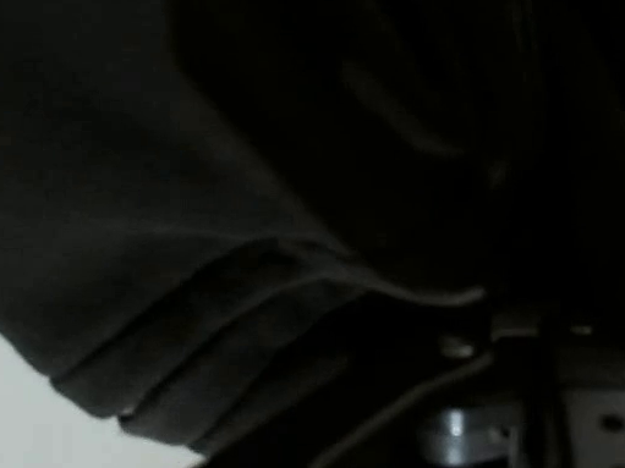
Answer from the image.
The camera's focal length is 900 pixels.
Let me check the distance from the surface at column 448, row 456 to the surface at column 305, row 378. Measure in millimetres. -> ~47mm.
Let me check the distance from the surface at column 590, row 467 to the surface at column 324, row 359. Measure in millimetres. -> ~79mm.
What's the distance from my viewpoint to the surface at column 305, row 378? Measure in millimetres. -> ~163mm.
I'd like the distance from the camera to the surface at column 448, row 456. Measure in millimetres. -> ~121mm.
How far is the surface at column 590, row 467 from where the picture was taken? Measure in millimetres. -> ~88mm.
